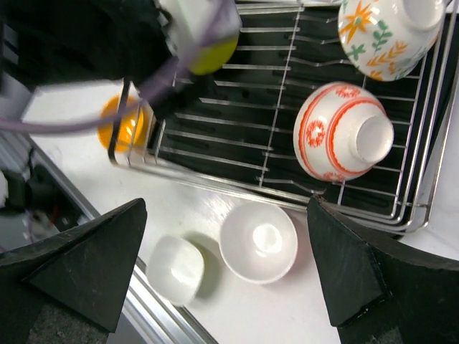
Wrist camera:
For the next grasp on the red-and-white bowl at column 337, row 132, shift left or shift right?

right

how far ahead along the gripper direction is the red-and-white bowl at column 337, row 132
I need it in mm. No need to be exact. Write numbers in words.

one hundred twenty-seven millimetres

